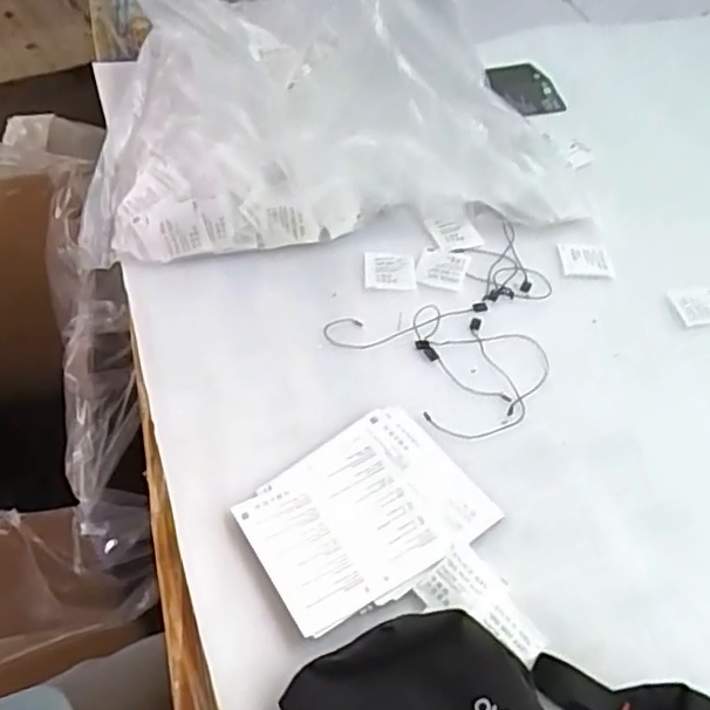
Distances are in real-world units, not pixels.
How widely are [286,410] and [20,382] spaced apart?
74.9 centimetres

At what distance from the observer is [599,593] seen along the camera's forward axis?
0.42 meters

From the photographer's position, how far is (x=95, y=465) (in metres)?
0.62

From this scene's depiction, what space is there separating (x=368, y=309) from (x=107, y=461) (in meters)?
0.27

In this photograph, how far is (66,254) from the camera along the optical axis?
803 millimetres

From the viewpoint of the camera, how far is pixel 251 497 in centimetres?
43.5

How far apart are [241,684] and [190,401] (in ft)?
0.66

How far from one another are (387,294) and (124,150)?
0.29m

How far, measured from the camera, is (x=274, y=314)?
1.800ft

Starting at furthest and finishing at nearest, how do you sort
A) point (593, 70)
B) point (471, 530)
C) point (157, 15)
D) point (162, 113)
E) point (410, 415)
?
point (593, 70), point (157, 15), point (162, 113), point (410, 415), point (471, 530)

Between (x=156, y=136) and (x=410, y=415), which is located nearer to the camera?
(x=410, y=415)

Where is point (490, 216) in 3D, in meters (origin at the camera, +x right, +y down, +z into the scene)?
(0.121, -0.124, 0.635)

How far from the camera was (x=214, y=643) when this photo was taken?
1.275 feet

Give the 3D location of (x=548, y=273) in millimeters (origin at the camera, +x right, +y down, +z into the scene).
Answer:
(164, -69, 598)

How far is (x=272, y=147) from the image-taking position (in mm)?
572

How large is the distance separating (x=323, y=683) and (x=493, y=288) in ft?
1.12

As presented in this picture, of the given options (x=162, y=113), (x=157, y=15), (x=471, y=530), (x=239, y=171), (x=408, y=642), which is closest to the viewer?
(x=408, y=642)

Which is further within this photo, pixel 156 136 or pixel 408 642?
pixel 156 136

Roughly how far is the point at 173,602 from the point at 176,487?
7.6 centimetres

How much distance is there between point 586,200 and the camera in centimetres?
65.3

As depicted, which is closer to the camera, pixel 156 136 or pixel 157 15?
pixel 156 136

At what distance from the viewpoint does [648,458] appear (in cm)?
48.9

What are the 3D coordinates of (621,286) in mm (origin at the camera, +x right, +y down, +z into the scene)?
(222, -57, 591)
